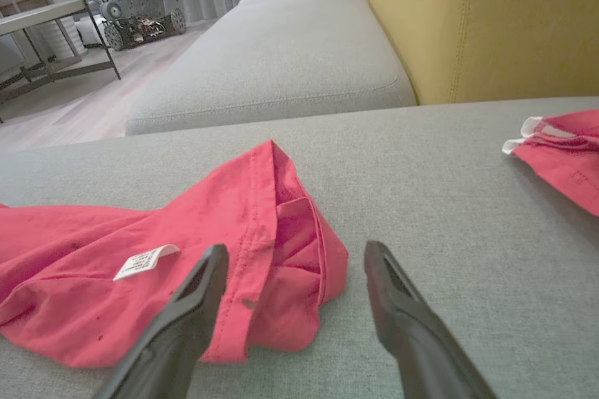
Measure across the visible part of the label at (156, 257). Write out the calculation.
Real size: about 3.2 cm
Opposite edges: (120, 270), (179, 250)
Apparent size = sqrt((179 - 120)^2 + (270 - 250)^2) = 62 px
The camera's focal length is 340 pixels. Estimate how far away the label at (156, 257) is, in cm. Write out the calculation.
Distance from the camera = focal length * real size / apparent size = 340 * 3.2 / 62 = 17.5 cm
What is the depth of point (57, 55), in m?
2.809
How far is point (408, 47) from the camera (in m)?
0.663
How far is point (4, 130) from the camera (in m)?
1.821
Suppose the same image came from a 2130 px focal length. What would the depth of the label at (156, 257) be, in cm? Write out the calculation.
Distance from the camera = focal length * real size / apparent size = 2130 * 3.2 / 62 = 109.9 cm
